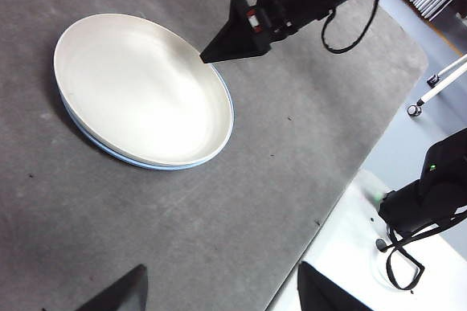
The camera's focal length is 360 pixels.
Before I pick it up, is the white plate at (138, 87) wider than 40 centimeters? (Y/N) N
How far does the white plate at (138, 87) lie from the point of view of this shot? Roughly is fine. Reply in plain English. 44 centimeters from the camera.
